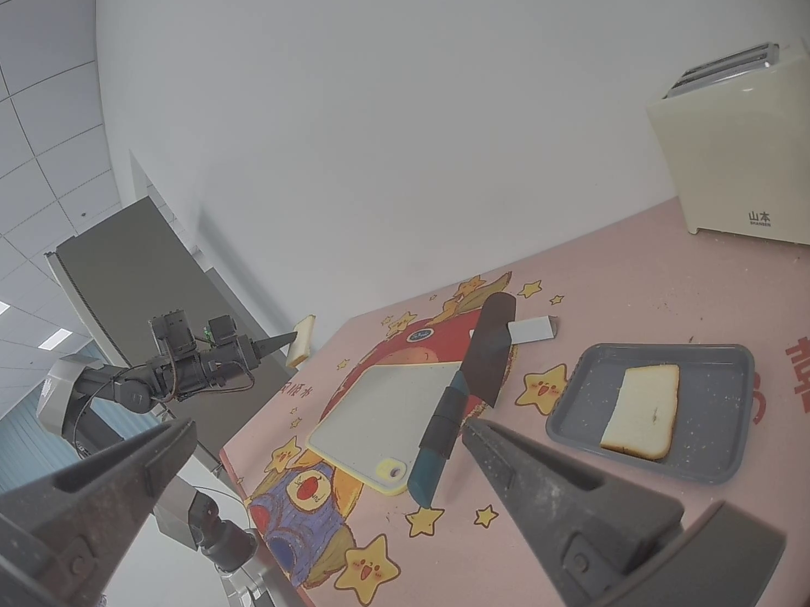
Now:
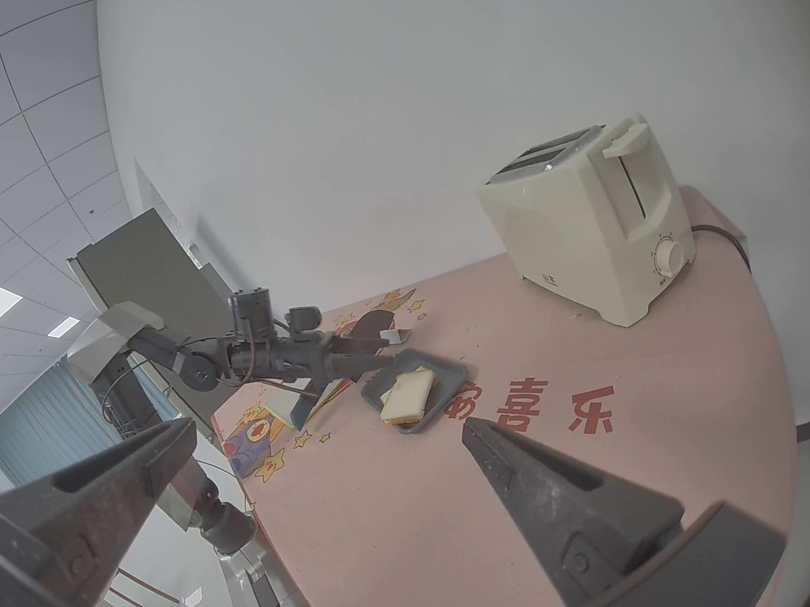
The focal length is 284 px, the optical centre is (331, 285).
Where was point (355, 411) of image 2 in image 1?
hidden
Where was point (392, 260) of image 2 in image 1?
[476, 235]
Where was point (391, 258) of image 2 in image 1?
[475, 232]
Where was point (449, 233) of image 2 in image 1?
[567, 190]
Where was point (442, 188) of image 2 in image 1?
[563, 126]
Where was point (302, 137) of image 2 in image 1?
[354, 75]
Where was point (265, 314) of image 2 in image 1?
moved
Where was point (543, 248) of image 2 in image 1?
out of view
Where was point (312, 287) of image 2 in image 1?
[347, 284]
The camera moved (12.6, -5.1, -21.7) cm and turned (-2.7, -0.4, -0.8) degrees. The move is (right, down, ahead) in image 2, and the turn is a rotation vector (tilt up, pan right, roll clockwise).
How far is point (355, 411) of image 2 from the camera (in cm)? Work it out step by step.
Match in image 1: hidden, so can't triangulate
Estimated depth ≈ 40.9 cm
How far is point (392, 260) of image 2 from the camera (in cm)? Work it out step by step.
Match in image 1: (476, 235)
Lens distortion: too large to triangulate
Estimated depth ≈ 71.3 cm
